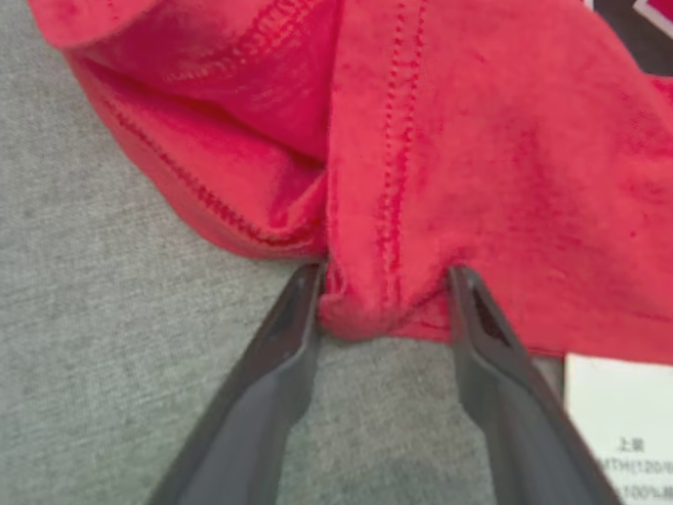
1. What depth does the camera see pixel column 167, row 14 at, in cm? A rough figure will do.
Around 9 centimetres.
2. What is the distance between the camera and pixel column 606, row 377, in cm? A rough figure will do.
Around 10 centimetres.
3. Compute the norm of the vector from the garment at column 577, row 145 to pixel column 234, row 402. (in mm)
Around 89 millimetres.
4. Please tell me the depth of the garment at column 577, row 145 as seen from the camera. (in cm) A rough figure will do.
Around 10 centimetres.
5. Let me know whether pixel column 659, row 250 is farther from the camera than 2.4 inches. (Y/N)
Y.
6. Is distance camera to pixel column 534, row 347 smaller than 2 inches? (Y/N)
N.
